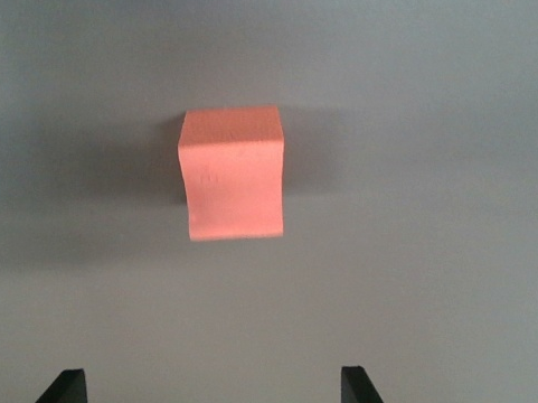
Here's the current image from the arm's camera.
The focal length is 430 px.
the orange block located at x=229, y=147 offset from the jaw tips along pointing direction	79 millimeters.
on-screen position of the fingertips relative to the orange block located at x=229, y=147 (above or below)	Below.
